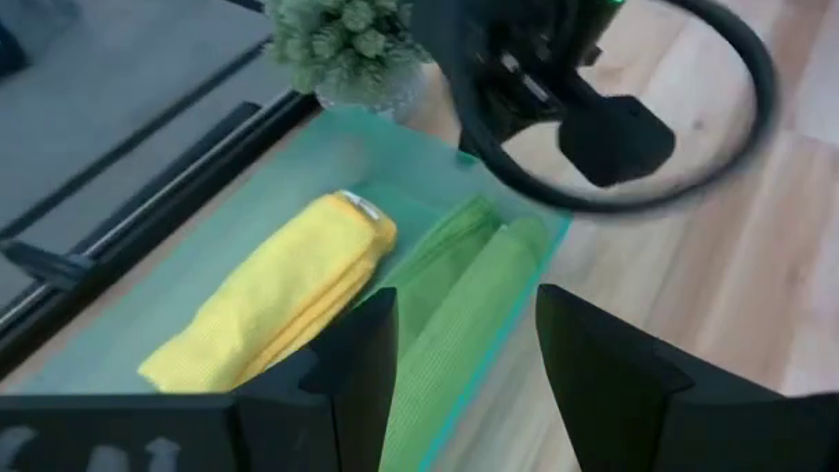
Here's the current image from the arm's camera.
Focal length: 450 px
With respect to the gripper tips, the lateral displacement of the yellow towel at (286, 291) is 0.093 metres left.
Along the tool axis, the yellow towel at (286, 291) sits beyond the tool tip by 0.142 metres.
Measured from the fingertips, the green towel at (464, 235) is 0.186 metres away.
